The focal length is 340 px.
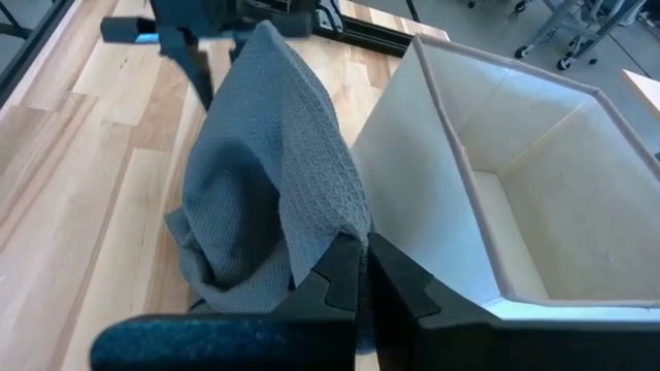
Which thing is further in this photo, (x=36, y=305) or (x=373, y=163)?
(x=373, y=163)

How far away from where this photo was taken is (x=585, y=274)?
1.366 feet

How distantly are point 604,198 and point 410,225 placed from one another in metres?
0.273

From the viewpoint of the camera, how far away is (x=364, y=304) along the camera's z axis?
9.4 centimetres

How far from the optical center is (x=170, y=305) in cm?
32.5

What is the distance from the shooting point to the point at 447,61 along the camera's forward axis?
0.391m

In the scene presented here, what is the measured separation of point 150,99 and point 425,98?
1.190 ft

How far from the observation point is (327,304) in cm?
6.1

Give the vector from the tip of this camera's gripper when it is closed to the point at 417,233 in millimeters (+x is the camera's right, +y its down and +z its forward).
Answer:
(71, 26, 214)

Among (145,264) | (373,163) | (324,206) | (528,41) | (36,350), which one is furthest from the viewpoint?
(528,41)

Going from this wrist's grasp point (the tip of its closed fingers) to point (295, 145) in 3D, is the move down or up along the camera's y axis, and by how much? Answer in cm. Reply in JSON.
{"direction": "up", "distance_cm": 3.4}

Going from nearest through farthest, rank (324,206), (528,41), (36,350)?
(324,206), (36,350), (528,41)

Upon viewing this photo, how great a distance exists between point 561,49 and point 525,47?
0.764m

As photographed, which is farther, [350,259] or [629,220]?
[629,220]

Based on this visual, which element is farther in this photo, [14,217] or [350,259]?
[14,217]

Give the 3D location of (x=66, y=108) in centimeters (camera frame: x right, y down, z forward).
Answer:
(-32.3, -9.6, 40.3)

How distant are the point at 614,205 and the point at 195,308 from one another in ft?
1.605

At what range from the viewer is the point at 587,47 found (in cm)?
323.3

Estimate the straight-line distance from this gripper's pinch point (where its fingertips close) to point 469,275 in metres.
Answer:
0.170

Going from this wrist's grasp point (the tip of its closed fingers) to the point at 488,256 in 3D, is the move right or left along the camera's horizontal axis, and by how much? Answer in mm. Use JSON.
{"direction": "right", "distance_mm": 97}

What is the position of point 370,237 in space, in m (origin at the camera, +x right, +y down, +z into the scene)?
(0.011, 0.015, 0.100)

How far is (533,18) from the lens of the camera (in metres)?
3.700

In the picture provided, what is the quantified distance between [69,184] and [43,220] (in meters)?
0.044

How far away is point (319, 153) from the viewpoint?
120 mm

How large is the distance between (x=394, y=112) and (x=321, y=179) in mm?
293

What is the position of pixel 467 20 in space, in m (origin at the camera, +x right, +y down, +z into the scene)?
(1.255, -1.553, 3.090)

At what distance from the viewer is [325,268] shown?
7.7cm
